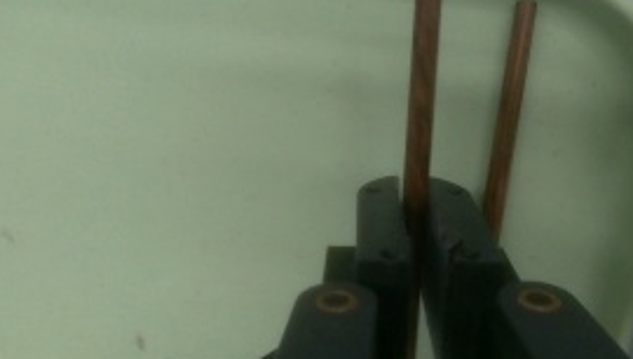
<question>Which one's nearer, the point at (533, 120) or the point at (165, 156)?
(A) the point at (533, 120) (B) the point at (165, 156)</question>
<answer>A</answer>
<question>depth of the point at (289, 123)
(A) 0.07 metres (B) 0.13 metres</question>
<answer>B</answer>
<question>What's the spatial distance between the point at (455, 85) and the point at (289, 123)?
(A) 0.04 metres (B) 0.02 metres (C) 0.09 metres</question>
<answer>A</answer>
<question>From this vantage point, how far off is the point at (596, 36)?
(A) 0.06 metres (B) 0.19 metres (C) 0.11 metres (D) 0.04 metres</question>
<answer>C</answer>
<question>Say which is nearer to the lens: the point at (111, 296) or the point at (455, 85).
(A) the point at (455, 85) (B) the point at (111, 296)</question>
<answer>A</answer>
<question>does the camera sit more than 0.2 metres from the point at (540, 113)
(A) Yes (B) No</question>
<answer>B</answer>
